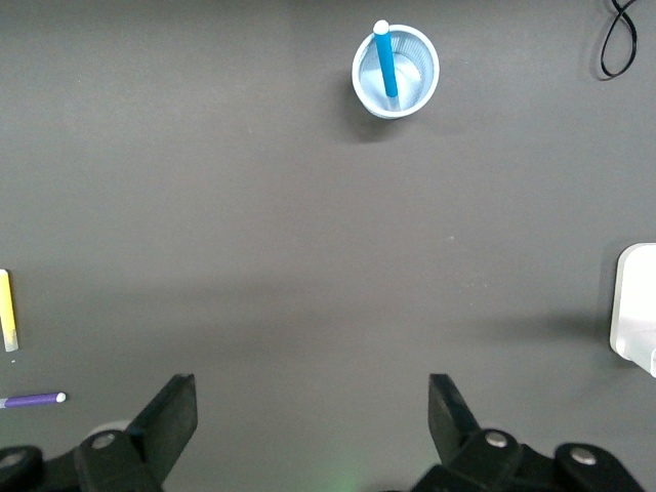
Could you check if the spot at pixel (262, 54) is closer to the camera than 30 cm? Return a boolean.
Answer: false
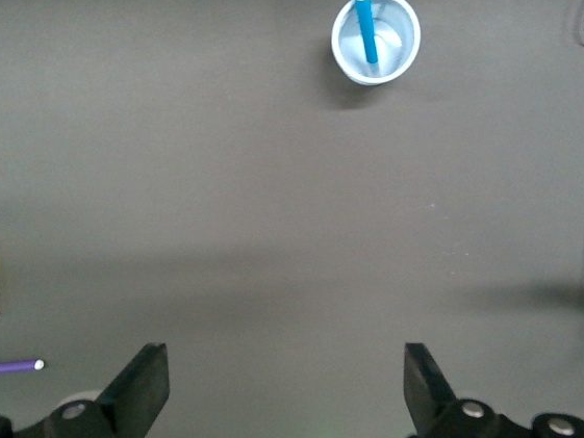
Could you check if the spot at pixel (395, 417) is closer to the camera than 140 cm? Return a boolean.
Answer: true
